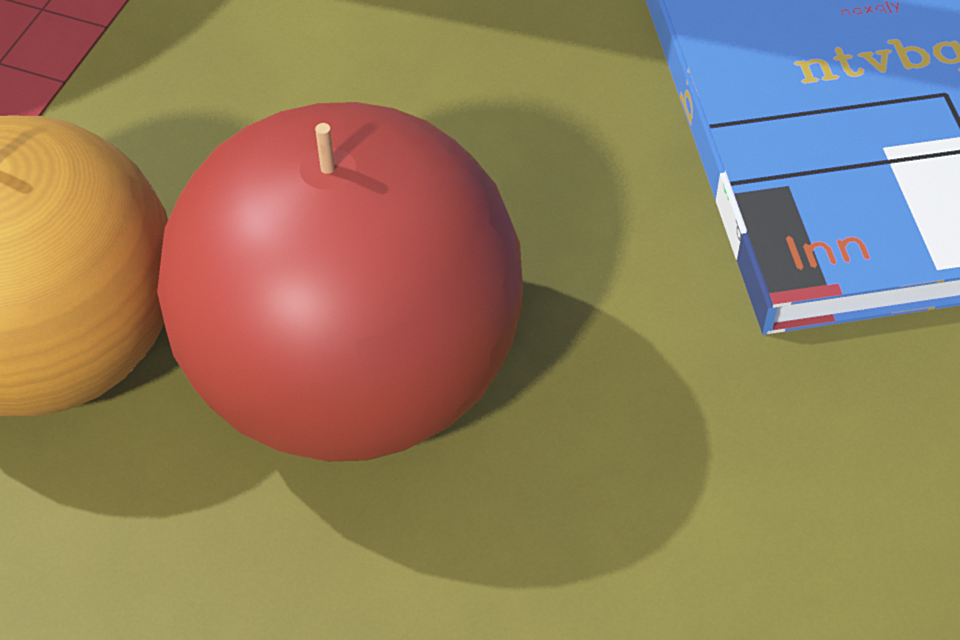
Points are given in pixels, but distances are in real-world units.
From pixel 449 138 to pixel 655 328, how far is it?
6.9cm

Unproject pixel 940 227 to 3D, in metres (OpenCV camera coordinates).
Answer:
(0.099, -0.020, 0.345)

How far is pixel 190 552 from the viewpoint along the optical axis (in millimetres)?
312

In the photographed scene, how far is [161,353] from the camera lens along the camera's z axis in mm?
340

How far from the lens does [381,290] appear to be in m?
0.28

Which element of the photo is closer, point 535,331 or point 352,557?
point 352,557

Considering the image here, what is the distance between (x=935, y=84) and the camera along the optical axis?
14.63 inches

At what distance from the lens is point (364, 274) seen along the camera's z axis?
0.909ft

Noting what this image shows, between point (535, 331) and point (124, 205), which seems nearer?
point (124, 205)

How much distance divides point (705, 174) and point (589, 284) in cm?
4.2

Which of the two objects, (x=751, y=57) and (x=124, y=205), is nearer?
(x=124, y=205)

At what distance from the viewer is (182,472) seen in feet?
1.06

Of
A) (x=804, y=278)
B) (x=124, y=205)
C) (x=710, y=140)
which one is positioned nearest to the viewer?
(x=124, y=205)

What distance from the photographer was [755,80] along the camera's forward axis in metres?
0.37

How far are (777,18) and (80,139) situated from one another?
171 millimetres

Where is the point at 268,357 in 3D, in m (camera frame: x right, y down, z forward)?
(-0.037, 0.007, 0.280)

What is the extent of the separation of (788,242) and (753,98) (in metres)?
0.04

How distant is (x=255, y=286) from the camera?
27.9 cm

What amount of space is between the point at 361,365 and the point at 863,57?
0.16m

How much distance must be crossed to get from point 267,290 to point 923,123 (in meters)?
0.17

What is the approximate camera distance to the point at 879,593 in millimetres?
305

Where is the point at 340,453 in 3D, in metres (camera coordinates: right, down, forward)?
(-0.026, 0.025, 0.298)

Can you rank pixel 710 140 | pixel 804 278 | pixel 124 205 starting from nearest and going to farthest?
pixel 124 205, pixel 804 278, pixel 710 140
